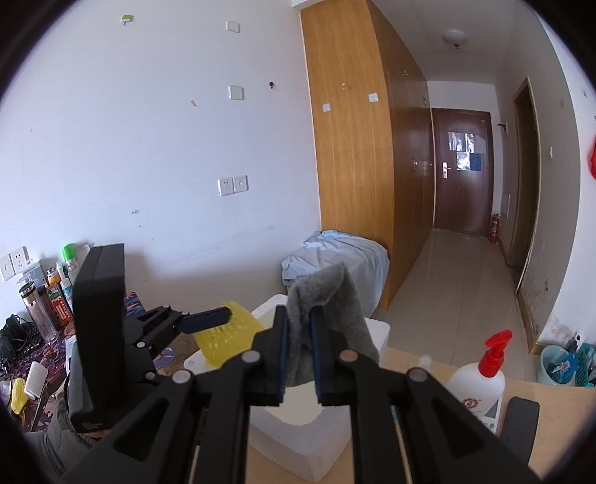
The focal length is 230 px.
Tell me how far into the scene the grey sock at x=330, y=298 sits, measured from the camera. Report lengths in m.
0.11m
What is the direct line distance between the spot at x=484, y=185 and the yellow cloth at x=227, y=337, in m?
3.95m
depth of the yellow cloth at x=227, y=337
Report lengths in m.
0.21m
Is it the spot at x=190, y=432 or the spot at x=484, y=185 that's farther from the camera?
The spot at x=484, y=185
